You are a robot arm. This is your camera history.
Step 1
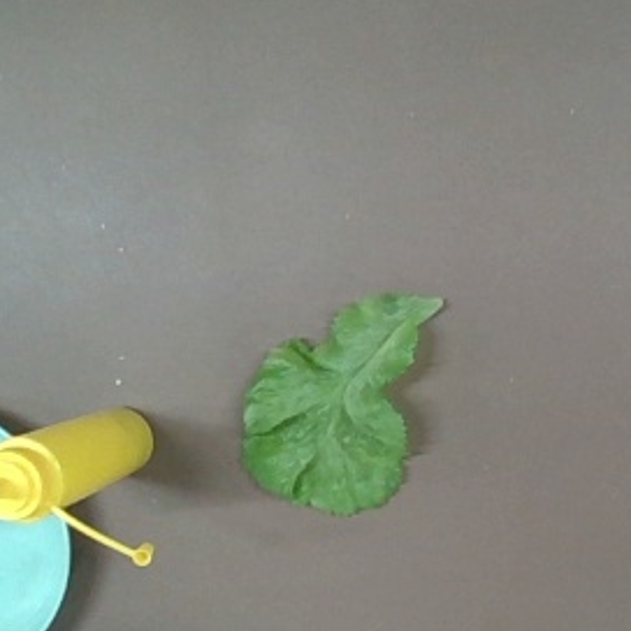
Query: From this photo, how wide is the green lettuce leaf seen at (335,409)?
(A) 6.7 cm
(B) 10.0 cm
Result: (B)
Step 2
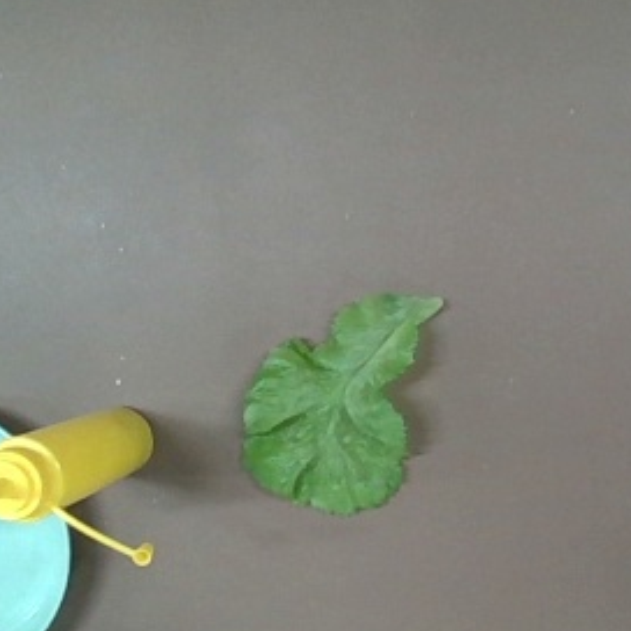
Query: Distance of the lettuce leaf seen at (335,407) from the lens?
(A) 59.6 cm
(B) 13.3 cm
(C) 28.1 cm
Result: (A)
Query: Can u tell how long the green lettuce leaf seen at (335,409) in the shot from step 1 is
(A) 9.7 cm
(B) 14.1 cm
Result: (B)
